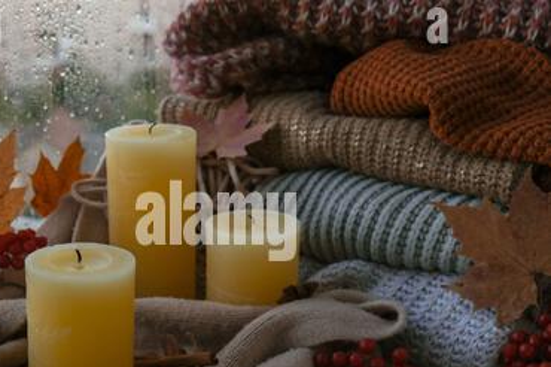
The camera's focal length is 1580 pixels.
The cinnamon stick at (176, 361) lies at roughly 102.2 centimeters from the camera.
